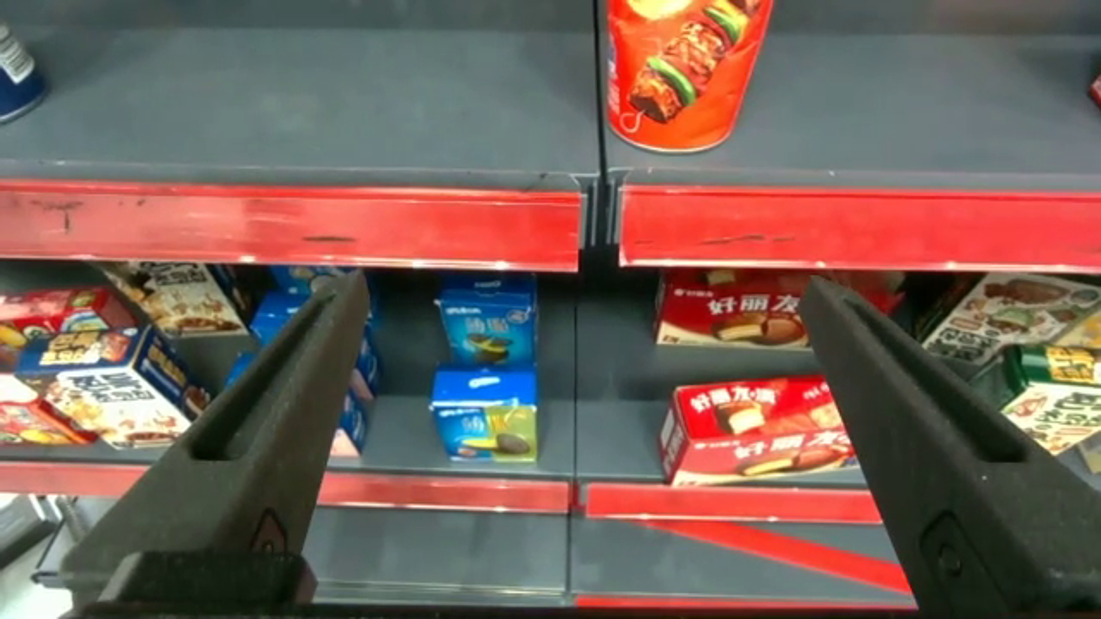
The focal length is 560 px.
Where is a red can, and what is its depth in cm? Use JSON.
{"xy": [687, 69], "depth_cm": 24.6}
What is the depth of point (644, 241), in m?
0.279
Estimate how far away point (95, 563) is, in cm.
6.3
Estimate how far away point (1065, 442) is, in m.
0.536
